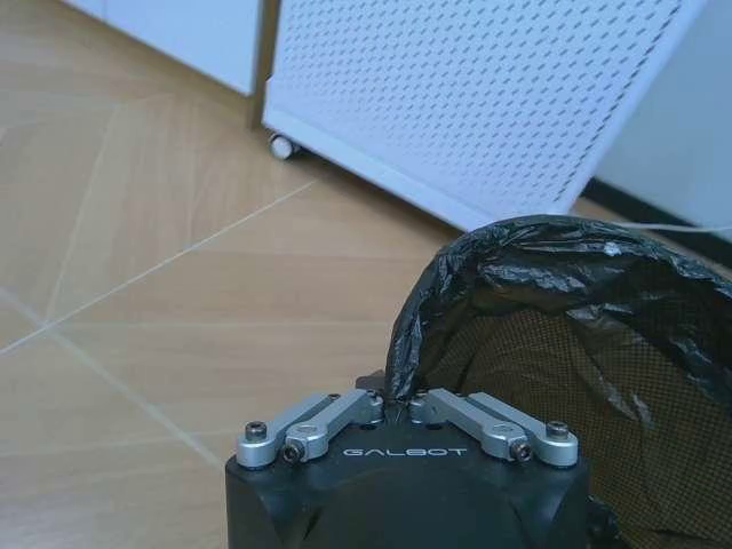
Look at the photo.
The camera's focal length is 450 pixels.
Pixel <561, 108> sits 58.9 centimetres from the camera.
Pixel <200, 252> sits 63.2 centimetres from the camera.
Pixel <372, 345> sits 58.9 centimetres from the camera.
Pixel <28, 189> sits 63.3 centimetres from the camera.
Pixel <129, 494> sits 38.6 centimetres from the camera.
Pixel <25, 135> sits 72.1 centimetres from the camera.
